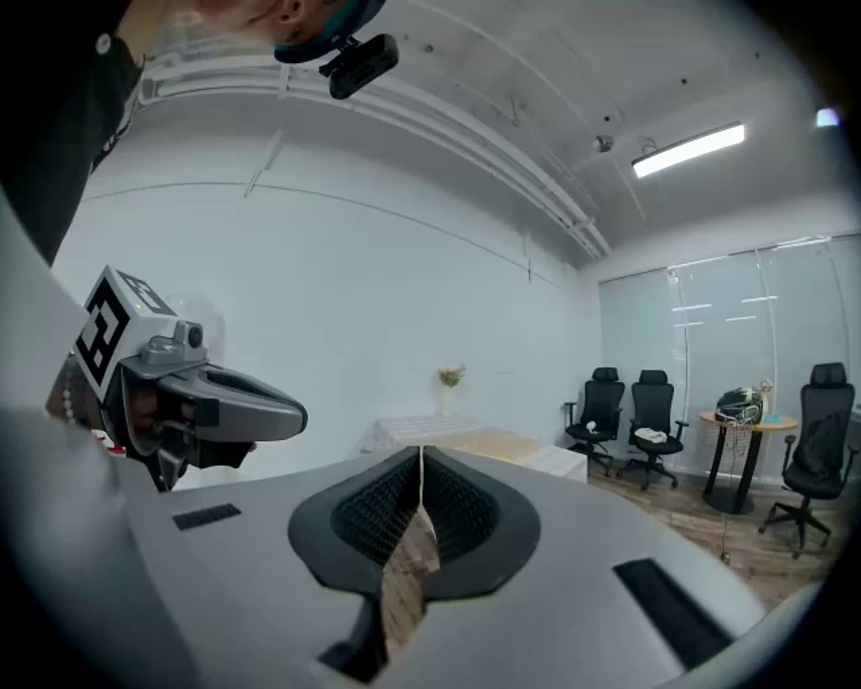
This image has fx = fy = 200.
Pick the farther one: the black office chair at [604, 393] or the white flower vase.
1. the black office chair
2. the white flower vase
1.
